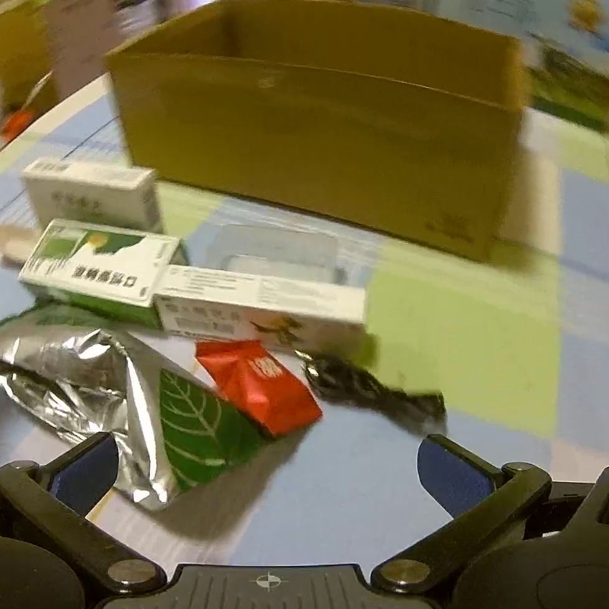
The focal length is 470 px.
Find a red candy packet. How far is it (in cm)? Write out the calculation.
Pixel: (249, 377)
Endpoints: (210, 341), (301, 426)
Size in the image = √((301 − 210)² + (426 − 341)²) = 125 px
Physical size ≈ 6.9 cm
Distance = focal length × physical size ÷ size in the image = 470 × 6.9 ÷ 125 = 25.9 cm
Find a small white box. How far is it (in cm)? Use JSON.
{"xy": [118, 194], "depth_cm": 30.6}
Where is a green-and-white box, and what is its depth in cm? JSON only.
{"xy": [97, 267], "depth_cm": 30.1}
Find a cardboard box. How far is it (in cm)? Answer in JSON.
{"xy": [370, 116], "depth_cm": 28.7}
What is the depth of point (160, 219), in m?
0.335
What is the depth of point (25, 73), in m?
1.063
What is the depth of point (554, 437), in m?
0.242
